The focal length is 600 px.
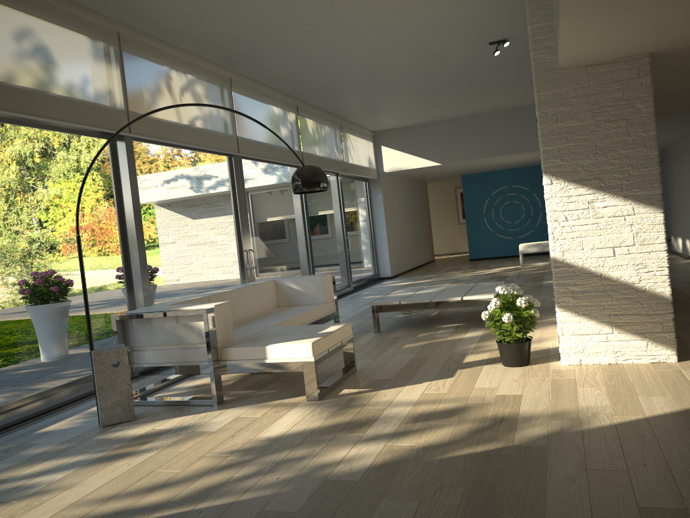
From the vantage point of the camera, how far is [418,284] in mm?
10684

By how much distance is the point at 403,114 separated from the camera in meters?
10.8

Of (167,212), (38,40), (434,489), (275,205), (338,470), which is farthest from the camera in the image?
(275,205)

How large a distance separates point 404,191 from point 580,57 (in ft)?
34.5

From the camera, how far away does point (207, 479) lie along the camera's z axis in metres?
2.70

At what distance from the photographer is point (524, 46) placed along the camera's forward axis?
23.6ft

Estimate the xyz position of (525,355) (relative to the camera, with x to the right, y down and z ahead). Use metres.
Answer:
(1.24, 0.71, 4.09)

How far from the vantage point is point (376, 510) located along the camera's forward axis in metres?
2.23

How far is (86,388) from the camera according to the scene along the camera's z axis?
4.59 metres

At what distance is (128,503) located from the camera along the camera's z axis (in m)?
2.53

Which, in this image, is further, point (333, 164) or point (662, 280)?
point (333, 164)

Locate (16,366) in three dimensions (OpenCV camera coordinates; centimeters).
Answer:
(-224, 79, 407)

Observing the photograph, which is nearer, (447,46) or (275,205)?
(447,46)

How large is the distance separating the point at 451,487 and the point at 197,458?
132cm

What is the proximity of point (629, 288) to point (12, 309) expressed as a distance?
4.11 m

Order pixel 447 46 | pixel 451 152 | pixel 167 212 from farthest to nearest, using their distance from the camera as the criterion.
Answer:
pixel 451 152
pixel 447 46
pixel 167 212

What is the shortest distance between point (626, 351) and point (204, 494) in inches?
110

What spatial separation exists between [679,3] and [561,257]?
65.4 inches

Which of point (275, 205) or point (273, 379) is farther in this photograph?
point (275, 205)

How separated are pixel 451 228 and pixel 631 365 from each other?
15488 mm

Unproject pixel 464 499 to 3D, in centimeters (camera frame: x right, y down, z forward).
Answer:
(45, 93, 223)

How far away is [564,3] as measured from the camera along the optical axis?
268 cm

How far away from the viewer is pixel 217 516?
2317mm
